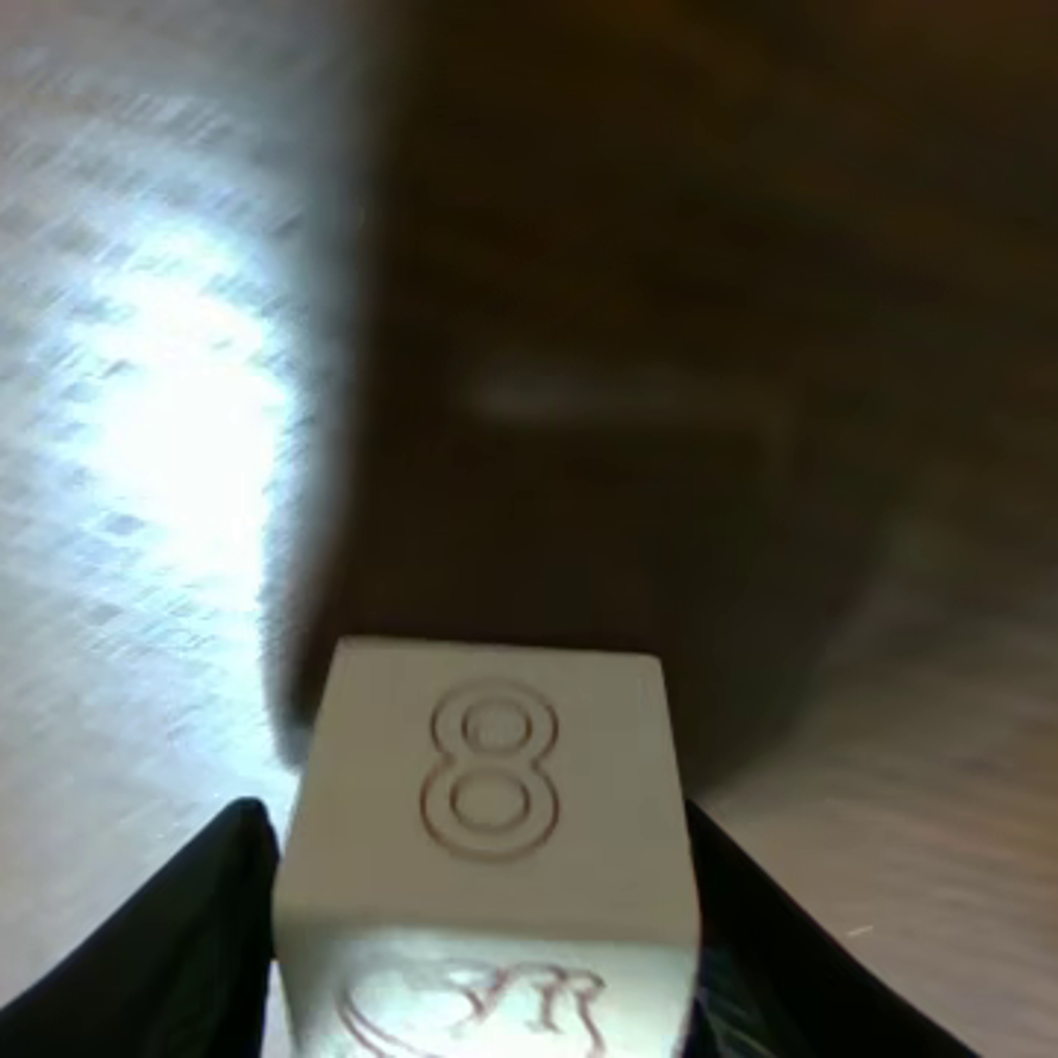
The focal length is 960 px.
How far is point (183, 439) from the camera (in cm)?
7.9
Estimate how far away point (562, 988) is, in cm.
7.0
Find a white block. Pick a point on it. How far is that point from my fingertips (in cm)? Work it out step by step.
Where the fingertips would meet: pixel (438, 875), depth ≈ 9.5 cm
White block: pixel (486, 894), depth ≈ 7.0 cm
Forward = object depth − fingertip depth = 7.0 − 9.5 = -2.5 cm
Right of the fingertips ≈ 0.4 cm
Down from the fingertips ≈ -0.8 cm
Total distance = √(forward² + right² + down²) = √((-2.5)² + 0.4² + (-0.8)²) = 2.7 cm
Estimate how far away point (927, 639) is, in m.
0.085
